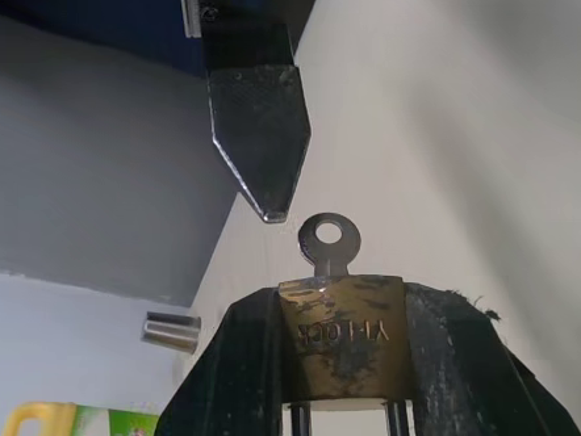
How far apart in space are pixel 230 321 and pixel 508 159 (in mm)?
166

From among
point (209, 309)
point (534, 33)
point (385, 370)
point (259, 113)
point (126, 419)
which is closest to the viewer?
point (385, 370)

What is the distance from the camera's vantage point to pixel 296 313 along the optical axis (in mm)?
89

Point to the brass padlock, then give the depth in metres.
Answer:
(341, 342), 0.086 metres

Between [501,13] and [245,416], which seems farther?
[501,13]

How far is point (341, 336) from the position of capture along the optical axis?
0.086 metres

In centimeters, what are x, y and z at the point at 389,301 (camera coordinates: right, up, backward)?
(1.7, -1.4, -8.7)

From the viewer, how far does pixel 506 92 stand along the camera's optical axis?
8.57 inches

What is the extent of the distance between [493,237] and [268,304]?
0.148 meters

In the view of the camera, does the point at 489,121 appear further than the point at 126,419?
No

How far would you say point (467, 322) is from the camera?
7.2cm

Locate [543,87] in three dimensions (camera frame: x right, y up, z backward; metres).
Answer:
(0.096, 0.050, -0.198)

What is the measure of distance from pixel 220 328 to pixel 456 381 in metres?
0.035

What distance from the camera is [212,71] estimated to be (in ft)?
0.463

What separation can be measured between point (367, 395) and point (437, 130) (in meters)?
0.203

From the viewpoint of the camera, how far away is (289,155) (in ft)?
0.421

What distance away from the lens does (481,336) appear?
6.9 cm

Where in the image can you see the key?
(330, 239)

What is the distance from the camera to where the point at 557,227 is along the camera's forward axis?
174 millimetres
